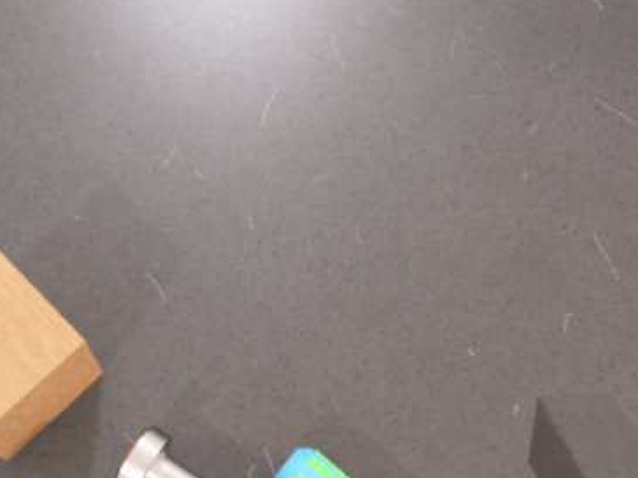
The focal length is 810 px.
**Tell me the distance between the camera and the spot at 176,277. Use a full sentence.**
The distance from the camera to the spot at 176,277 is 299 mm.

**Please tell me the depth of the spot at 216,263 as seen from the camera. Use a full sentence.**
From the lens, the spot at 216,263 is about 303 mm away.

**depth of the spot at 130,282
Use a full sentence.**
In camera coordinates, the spot at 130,282 has a depth of 296 mm.

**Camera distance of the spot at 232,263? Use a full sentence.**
The spot at 232,263 has a depth from the camera of 303 mm.

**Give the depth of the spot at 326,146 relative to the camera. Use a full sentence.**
The depth at the spot at 326,146 is 327 mm.

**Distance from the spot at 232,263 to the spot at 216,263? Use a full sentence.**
The spot at 216,263 and the spot at 232,263 sit about 6 mm from each other.

